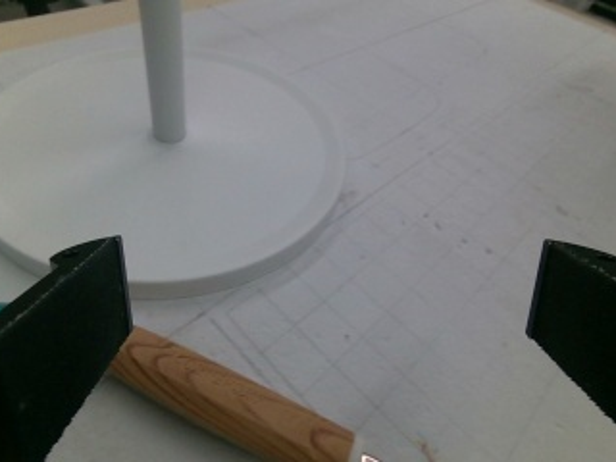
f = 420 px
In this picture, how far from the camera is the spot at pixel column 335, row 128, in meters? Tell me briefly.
0.274 metres from the camera.
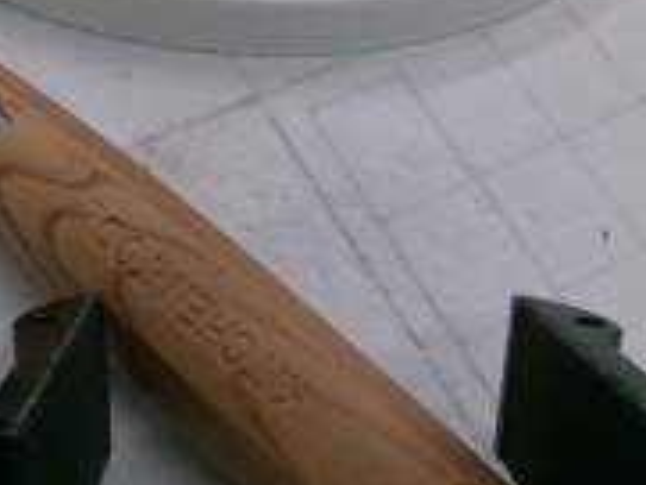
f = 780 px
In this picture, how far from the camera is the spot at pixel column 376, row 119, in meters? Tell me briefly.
0.139 metres from the camera.
